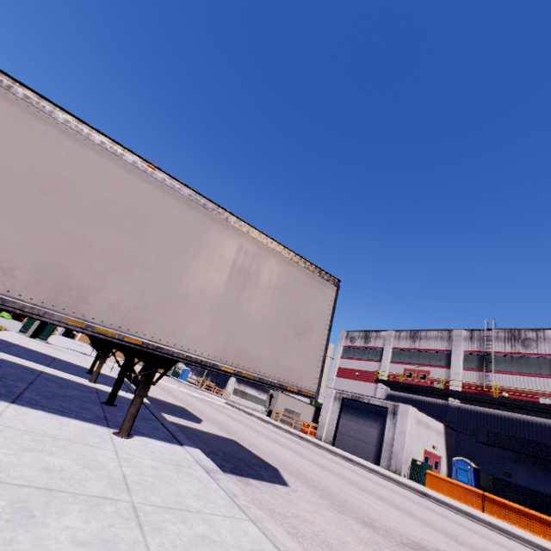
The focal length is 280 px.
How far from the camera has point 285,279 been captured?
19.4ft

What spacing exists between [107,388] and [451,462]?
94.8 feet

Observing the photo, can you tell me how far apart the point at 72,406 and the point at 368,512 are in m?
6.80

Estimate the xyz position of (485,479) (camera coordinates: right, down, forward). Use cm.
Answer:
(1707, 1651, 2234)

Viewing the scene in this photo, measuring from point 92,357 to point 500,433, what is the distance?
31361 mm

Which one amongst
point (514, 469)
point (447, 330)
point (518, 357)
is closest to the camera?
point (514, 469)

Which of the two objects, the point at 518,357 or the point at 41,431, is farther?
the point at 518,357

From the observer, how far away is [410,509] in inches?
363

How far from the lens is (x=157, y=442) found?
434cm

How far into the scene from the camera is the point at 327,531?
4230 millimetres

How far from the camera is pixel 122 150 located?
177 inches

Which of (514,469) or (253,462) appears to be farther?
(514,469)

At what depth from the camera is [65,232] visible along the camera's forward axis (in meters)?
3.83

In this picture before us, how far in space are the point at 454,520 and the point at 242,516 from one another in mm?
12582

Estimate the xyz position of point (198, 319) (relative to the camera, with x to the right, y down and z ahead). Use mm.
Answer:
(-1312, 755, 4691)

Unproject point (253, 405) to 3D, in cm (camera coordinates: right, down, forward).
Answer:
(-483, 2869, 6059)

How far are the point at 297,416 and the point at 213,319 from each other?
30.4m

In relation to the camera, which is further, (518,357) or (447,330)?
(447,330)

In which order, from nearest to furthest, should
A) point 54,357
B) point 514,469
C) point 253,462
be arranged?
1. point 253,462
2. point 54,357
3. point 514,469

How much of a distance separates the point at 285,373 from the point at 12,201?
502cm

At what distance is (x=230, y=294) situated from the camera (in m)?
5.12

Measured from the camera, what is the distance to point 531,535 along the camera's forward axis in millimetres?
13641

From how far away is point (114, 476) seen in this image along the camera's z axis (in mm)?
2643
